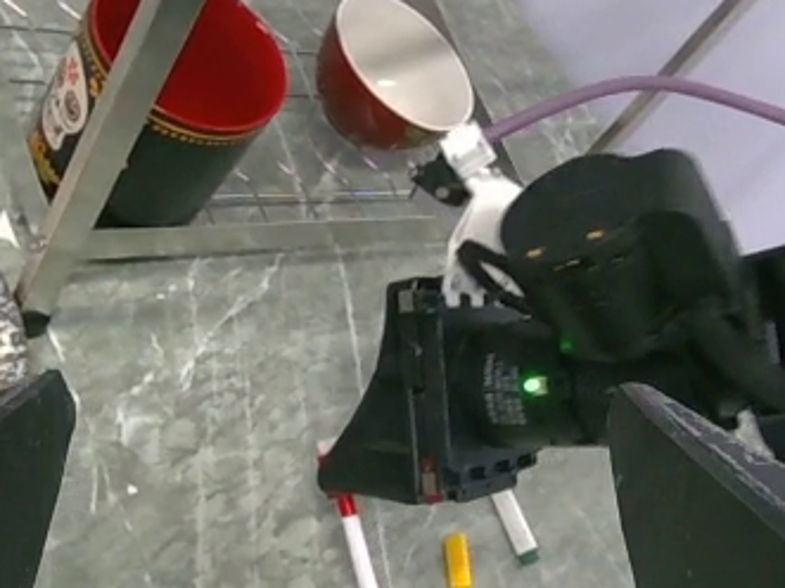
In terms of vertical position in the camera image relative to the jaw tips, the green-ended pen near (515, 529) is further down.
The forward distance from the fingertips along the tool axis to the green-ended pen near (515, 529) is 16.1 cm.
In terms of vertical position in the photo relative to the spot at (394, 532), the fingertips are further up.
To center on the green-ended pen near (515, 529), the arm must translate right.
